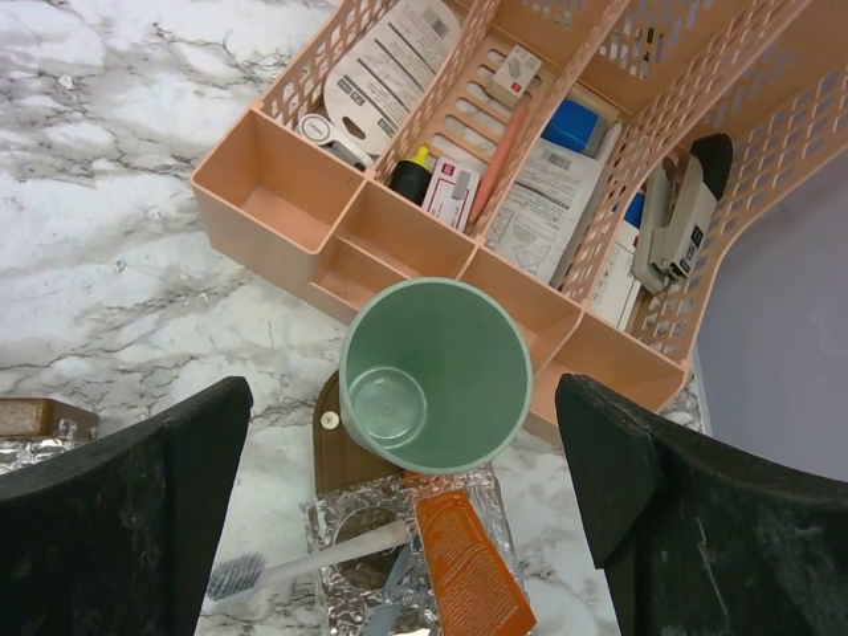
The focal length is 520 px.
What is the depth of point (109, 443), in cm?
9.5
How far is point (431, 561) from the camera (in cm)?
24.2
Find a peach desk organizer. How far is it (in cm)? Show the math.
Position in the image: (698, 82)
Edge pixels: (204, 221), (751, 221)
Size in pixels = 751 - 204 = 547 px
True size ≈ 37.5 cm
Depth = focal length * true size / size in pixels = 520 * 37.5 / 547 = 35.6 cm
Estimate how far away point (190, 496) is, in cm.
10.9
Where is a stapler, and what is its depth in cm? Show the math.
Position in the image: (679, 215)
Edge pixels: (645, 196), (710, 222)
Size in pixels = sqrt((710 - 645)^2 + (222 - 196)^2) = 70 px
True size ≈ 5.7 cm
Depth = focal length * true size / size in pixels = 520 * 5.7 / 70 = 42.3 cm
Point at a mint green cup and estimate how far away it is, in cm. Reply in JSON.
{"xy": [433, 370], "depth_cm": 32.6}
